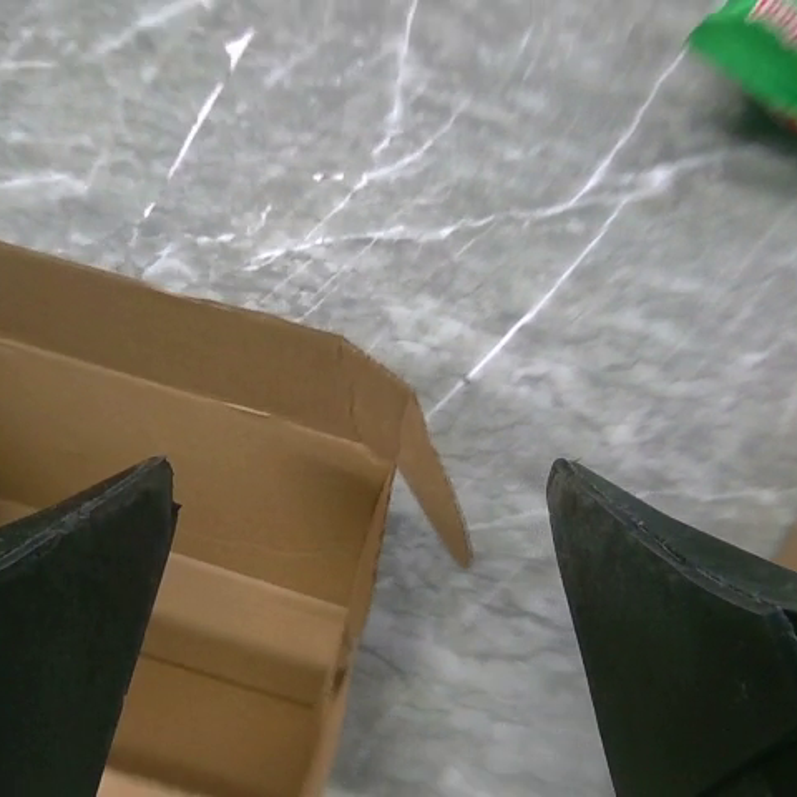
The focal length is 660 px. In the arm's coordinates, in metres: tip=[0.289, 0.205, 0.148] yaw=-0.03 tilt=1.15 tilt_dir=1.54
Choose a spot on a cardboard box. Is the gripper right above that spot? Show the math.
Cardboard box: at (22, 374)
Spot straight below the gripper: (365, 509)
Error right in the image ≈ -0.111 m
Error up in the image ≈ 0.041 m
Image right, in the arm's axes = (cos(yaw), sin(yaw)) = (cos(-0.03), sin(-0.03)) = (1.000, -0.030)
Image up, in the arm's axes = (-sin(yaw), cos(yaw)) = (0.030, 1.000)
Move = error right × image right + error up × image up = -0.111 × (1.000, -0.030) + 0.041 × (0.030, 1.000) = (-0.110, 0.044) m
New position = tip + move = (0.289, 0.205) + (-0.110, 0.044) = (0.179, 0.249) m
Length of the move = √((-0.110)² + 0.044²) = 0.118 m
Lined up (within 0.02 m)? 0.118 ≥ 0.02, so no
